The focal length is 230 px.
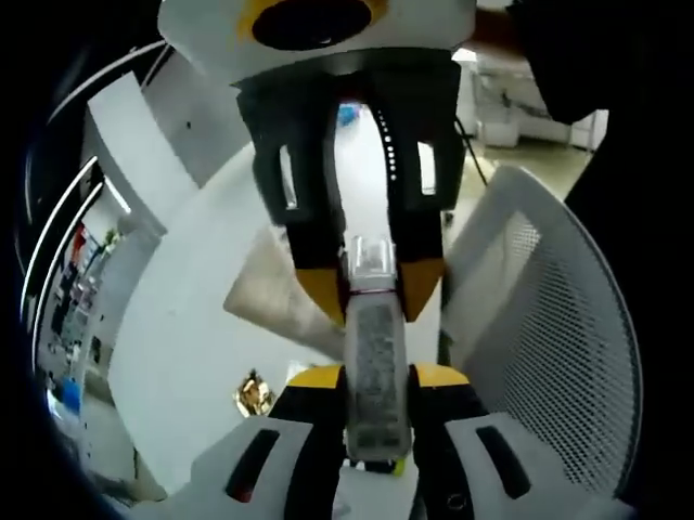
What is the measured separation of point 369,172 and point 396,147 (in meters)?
0.447

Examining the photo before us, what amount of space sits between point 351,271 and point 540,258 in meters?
0.152

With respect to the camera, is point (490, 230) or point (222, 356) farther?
point (222, 356)

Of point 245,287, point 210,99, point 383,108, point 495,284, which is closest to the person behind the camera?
point 383,108

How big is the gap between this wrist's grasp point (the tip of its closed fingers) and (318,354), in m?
0.169

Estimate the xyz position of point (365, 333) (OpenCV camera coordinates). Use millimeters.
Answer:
(-1, 32, 108)

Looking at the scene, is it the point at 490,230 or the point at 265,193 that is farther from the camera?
the point at 490,230

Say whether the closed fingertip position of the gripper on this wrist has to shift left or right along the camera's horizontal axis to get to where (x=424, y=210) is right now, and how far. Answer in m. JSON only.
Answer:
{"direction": "right", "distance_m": 0.025}

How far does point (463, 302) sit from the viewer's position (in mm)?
256

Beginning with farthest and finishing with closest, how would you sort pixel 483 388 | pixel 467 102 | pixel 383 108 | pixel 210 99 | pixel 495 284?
pixel 210 99
pixel 467 102
pixel 495 284
pixel 483 388
pixel 383 108

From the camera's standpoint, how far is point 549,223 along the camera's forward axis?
139 millimetres

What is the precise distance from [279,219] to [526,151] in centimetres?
217.3

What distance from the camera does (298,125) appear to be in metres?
0.071

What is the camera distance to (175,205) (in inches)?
74.10

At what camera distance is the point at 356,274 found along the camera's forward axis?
0.129 m

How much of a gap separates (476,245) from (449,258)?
0.054 meters

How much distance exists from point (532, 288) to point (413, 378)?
5.44 inches

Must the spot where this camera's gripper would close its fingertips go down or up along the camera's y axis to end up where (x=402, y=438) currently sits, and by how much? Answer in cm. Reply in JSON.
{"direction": "down", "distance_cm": 2.0}

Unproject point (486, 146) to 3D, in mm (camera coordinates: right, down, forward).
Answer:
(999, -1017, 1575)

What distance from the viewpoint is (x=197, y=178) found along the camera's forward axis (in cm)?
231.1

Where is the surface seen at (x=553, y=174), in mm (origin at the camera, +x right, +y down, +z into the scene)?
(1401, -695, 1217)

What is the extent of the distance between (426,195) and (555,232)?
13.1cm

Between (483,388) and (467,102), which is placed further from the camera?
(467,102)

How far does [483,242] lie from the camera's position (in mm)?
231

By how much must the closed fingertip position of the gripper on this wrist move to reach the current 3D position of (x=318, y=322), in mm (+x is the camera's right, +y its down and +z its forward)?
(-36, -8, 45)

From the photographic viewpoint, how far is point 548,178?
120.8cm

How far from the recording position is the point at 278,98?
63 millimetres
